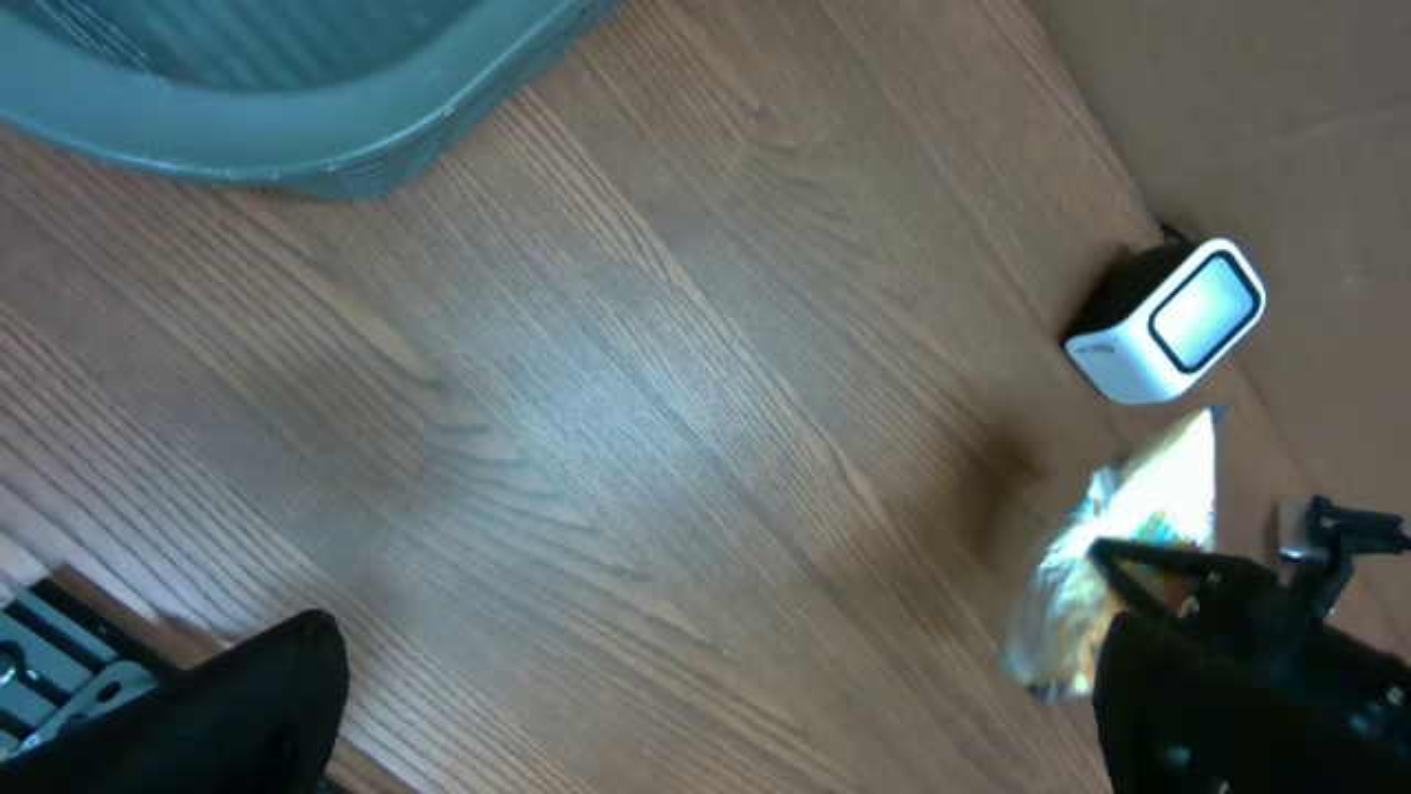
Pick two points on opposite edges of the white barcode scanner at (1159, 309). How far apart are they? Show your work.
Actual size ≈ 10.8 cm
Edges: (1117, 267), (1214, 364)
Size in the image = √((1214 − 1117)² + (364 − 267)²) = 137 px
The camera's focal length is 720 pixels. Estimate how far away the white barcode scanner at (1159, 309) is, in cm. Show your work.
Distance = focal length × actual size / size in the image = 720 × 10.8 / 137 = 56.8 cm
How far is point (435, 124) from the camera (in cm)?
16.5
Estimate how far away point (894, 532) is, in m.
0.546
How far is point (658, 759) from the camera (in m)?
0.481
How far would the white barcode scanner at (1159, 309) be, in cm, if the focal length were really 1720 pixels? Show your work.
Distance = focal length × actual size / size in the image = 1720 × 10.8 / 137 = 135.6 cm
